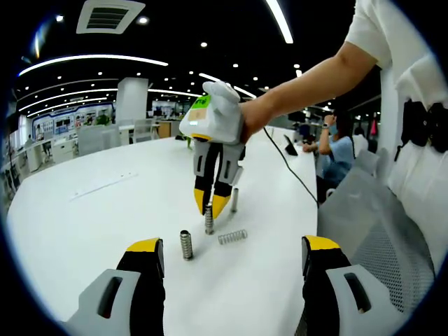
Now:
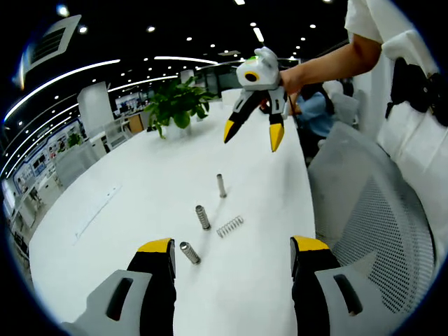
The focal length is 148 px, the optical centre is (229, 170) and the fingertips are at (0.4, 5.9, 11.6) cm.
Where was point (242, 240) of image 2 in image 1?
[242, 252]
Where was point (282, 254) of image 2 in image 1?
[281, 271]
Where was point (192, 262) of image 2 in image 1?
[186, 257]
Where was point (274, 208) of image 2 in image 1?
[279, 232]
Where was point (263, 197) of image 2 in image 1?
[271, 220]
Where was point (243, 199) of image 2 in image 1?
[251, 218]
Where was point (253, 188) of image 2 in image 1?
[263, 210]
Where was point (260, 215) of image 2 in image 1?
[265, 235]
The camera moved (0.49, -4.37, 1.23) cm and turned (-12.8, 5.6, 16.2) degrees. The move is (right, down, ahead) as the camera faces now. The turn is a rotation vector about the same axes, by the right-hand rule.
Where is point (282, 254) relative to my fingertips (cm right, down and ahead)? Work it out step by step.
Same point in image 1: (281, 271)
Lens distortion: too large to triangulate
Depth by eye ≈ 20.1 cm
Right of the camera ≈ 8.5 cm
Down from the camera ≈ 13.6 cm
Offset = (right, down, depth) - fingertips = (8.5, 13.6, 20.1) - (0.4, 5.9, 11.6) = (8.1, 7.7, 8.5) cm
Between the fingers? no
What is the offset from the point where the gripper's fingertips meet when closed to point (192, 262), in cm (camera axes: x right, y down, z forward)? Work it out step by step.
Same point in image 1: (186, 257)
Lens distortion: large, but it mostly cancels out here
Corrected for the turn = (186, 257) rotated by (12.8, -5.6, -16.2) degrees = (195, 228)
Shift in y = 228 - 262 = -34 px
Pixels from centre = 228 - 170 = 58 px
Depth = (focal length * move down - pixels from centre * move ahead) / shift = (148 * (-4.37) - 58 * 1.23) / (-34) = (-646.76 - 71.34) / (-34) = -718.1 / (-34) = 21.1 cm
Right of the camera ≈ -6.2 cm
Down from the camera ≈ 15.5 cm
Offset = (right, down, depth) - fingertips = (-6.2, 15.5, 21.1) - (0.4, 5.9, 11.6) = (-6.6, 9.6, 9.5) cm
Between the fingers? no
